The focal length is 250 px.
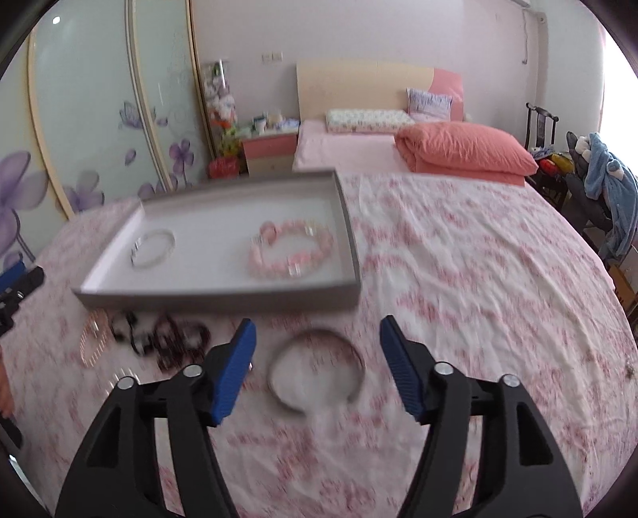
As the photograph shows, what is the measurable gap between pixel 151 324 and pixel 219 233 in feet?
0.444

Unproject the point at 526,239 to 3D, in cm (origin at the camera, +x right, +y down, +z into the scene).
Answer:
(27.7, -2.5, 24.0)

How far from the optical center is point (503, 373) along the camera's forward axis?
0.132 metres

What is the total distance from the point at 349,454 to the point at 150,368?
6.50 inches

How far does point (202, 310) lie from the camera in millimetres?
184

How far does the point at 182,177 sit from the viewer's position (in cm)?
158.6

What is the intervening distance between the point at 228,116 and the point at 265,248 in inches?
78.62

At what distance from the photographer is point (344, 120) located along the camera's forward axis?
151.7cm

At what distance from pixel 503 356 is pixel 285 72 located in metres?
2.234

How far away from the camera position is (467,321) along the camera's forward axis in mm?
171

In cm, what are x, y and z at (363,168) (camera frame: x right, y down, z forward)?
(21.4, -43.0, 111.1)

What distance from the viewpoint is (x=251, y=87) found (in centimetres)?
168.0

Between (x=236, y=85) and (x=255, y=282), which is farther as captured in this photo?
(x=236, y=85)

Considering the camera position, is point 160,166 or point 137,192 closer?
point 137,192

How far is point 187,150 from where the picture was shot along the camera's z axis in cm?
161.1

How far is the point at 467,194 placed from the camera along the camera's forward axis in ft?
1.067

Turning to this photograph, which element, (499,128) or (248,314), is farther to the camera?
(499,128)

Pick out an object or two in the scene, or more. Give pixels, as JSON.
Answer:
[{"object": "metal bangle", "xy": [316, 368]}]
